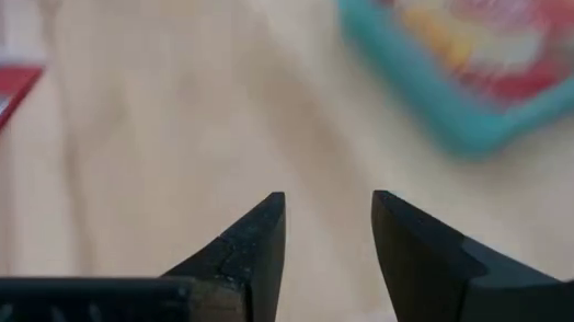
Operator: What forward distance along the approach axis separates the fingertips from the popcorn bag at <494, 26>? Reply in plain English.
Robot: The remaining forward travel before the fingers are even with the popcorn bag at <494, 26> is 15.1 centimeters.
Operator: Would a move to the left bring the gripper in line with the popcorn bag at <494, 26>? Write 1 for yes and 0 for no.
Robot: 0
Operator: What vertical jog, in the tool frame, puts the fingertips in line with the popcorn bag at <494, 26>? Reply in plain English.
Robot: The TCP, moving up or down in the gripper frame to center on the popcorn bag at <494, 26>, needs to go 4.7 centimeters up.
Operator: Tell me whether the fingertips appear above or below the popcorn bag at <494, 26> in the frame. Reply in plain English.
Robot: The fingertips appear below the popcorn bag at <494, 26> in the frame.
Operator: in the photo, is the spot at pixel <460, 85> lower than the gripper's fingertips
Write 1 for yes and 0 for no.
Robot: 0.
